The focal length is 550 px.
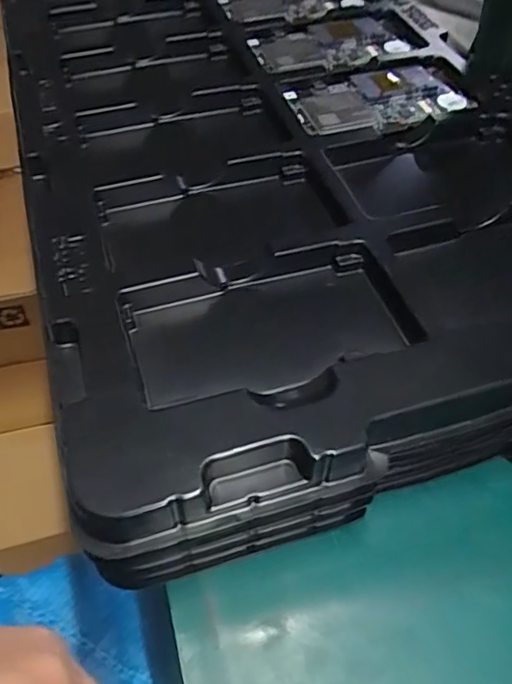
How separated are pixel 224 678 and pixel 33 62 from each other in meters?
0.436

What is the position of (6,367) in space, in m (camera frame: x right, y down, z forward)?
(-0.415, 0.043, 0.910)

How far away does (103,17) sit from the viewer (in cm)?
48.6

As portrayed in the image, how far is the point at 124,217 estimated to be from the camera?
1.070ft

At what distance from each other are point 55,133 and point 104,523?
260mm

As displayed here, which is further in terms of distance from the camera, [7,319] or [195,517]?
[7,319]

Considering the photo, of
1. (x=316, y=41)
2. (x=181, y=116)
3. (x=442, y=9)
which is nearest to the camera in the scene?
(x=181, y=116)

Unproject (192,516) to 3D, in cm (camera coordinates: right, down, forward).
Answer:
(-2.4, 6.7, 21.1)

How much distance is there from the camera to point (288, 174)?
345 millimetres

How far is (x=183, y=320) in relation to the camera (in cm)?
28.5

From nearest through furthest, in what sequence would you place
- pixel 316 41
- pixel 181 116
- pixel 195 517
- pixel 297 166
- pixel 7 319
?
1. pixel 195 517
2. pixel 297 166
3. pixel 181 116
4. pixel 316 41
5. pixel 7 319

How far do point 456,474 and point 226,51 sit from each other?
1.208 ft

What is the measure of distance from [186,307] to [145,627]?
28.8 cm

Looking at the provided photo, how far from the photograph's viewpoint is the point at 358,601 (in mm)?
241

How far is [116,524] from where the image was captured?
0.198 meters

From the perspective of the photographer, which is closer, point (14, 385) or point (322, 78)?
point (322, 78)

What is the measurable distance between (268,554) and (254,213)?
20.2cm

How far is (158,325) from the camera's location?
28.0 cm

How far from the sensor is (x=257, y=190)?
34.7 cm

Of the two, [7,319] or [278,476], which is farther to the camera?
[7,319]

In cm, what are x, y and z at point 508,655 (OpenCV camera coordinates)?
(10.5, 13.0, 22.9)

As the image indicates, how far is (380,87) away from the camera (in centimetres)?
39.7

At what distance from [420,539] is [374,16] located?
1.398ft
